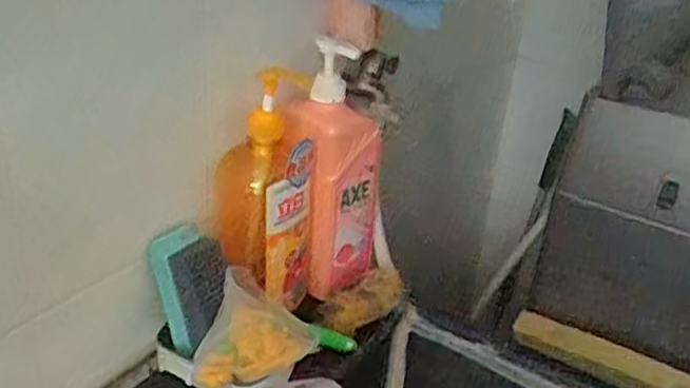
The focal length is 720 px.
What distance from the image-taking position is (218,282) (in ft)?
2.183

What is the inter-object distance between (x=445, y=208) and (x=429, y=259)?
7.41 inches

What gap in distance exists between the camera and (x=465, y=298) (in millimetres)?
1268

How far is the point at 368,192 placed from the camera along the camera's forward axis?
0.793 metres

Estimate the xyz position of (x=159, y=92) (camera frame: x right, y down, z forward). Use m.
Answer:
(-0.190, -0.105, 0.742)

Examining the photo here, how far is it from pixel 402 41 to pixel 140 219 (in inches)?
14.17

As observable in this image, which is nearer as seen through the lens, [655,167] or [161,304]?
[161,304]

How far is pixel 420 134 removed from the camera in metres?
0.945

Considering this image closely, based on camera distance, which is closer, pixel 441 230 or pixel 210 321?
pixel 210 321

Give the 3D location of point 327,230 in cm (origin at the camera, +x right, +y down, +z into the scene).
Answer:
(-1.9, 3.9, 77.8)

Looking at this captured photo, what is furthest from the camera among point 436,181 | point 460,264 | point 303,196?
point 460,264

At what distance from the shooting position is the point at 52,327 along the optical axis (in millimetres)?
639

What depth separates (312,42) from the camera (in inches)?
28.46

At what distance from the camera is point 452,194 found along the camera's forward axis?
3.447 feet

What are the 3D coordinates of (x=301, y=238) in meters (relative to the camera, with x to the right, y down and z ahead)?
(-0.046, 0.047, 0.763)

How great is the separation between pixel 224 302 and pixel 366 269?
19.9 cm

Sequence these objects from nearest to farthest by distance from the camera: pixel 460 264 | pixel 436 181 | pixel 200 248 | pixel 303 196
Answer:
1. pixel 200 248
2. pixel 303 196
3. pixel 436 181
4. pixel 460 264

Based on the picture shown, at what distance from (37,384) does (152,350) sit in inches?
4.15

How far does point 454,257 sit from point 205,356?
0.695m

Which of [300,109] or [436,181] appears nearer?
[300,109]

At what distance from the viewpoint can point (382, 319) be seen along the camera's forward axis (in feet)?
2.623

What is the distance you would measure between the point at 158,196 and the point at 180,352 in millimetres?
195

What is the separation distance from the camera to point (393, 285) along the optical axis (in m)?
0.798
